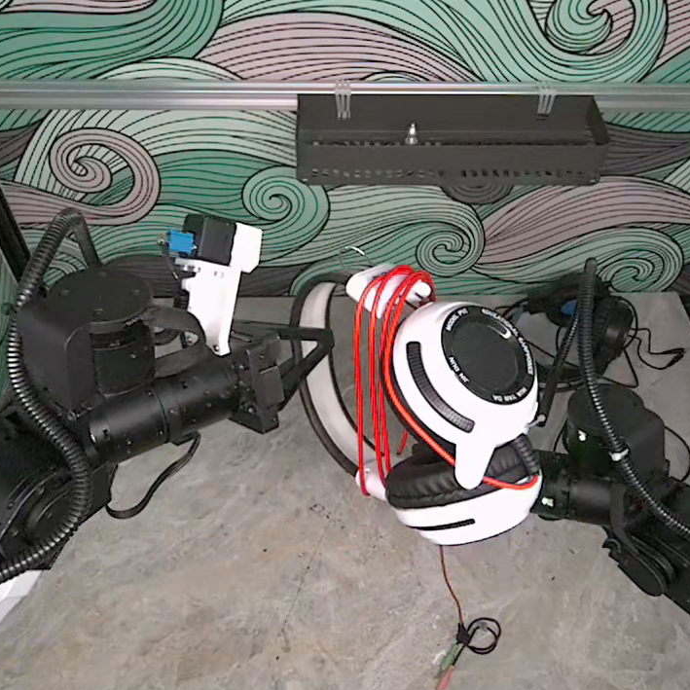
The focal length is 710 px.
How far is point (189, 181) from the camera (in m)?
1.120
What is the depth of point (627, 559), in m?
0.545
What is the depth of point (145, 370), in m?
0.422
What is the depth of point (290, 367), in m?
0.545
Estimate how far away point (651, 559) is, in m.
0.531
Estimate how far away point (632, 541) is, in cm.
54.5
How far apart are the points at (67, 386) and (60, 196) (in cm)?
85.6
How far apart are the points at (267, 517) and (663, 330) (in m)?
0.751
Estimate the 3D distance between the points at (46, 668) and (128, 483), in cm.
26.4
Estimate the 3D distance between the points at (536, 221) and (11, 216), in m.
0.861
